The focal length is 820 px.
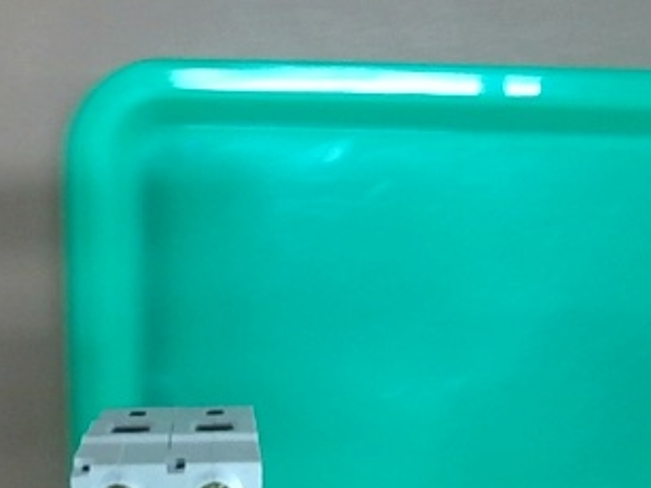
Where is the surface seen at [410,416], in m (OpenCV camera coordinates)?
(0.038, 0.078, 0.371)

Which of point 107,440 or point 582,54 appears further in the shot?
point 582,54

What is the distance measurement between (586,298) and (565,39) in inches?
4.33

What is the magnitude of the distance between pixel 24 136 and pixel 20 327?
0.081 m

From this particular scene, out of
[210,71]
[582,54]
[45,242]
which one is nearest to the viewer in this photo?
[210,71]

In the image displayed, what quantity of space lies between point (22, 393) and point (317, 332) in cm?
13.2

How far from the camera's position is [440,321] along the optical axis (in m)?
0.368

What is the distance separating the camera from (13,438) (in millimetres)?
344

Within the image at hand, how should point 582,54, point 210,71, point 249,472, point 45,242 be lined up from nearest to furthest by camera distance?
point 249,472, point 210,71, point 45,242, point 582,54

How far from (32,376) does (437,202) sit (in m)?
0.190

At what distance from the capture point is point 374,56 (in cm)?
34.9

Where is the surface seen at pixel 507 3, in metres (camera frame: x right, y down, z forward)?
(0.073, -0.097, 0.355)

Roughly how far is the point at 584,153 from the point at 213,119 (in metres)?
0.158

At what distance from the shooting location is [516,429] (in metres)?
0.380

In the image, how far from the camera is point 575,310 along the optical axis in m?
0.377

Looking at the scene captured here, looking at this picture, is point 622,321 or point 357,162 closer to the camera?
point 357,162

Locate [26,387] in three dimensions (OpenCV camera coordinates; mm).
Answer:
(-131, 62, 343)

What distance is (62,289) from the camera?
0.340 m

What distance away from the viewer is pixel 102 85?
12.15 inches

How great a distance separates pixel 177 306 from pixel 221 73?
100 millimetres

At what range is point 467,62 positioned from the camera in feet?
1.168

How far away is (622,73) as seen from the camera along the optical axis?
0.342 m
